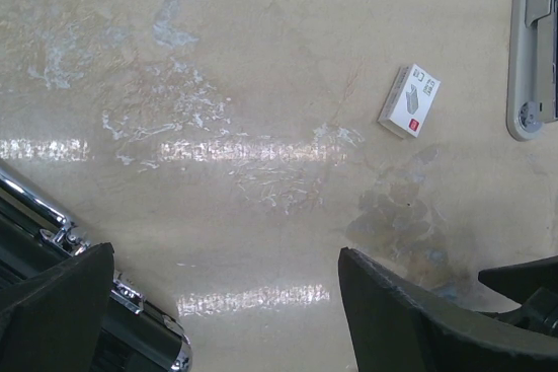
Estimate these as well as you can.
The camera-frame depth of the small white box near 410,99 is 0.318 m.
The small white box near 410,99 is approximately 0.035 m in width.
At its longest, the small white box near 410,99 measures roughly 0.056 m.
